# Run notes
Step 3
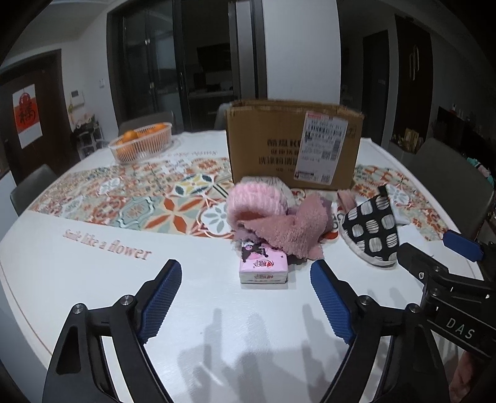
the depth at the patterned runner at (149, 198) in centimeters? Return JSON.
{"estimate_cm": 36.1}
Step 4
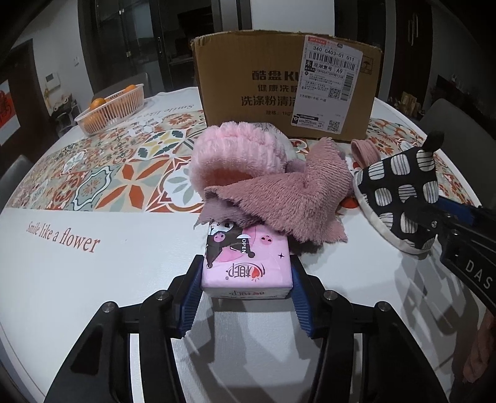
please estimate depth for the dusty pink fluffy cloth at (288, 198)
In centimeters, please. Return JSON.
{"estimate_cm": 11.8}
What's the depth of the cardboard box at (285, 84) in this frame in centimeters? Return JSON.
{"estimate_cm": 18.7}
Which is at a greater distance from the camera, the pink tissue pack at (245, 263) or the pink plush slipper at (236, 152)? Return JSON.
{"estimate": "pink plush slipper"}
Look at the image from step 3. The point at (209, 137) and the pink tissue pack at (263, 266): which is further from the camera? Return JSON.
{"estimate": "point at (209, 137)"}
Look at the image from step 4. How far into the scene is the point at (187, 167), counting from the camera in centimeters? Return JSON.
{"estimate_cm": 22.0}
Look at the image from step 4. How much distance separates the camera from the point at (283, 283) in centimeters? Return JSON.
{"estimate_cm": 9.4}
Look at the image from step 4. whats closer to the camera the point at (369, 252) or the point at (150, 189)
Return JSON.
{"estimate": "point at (369, 252)"}
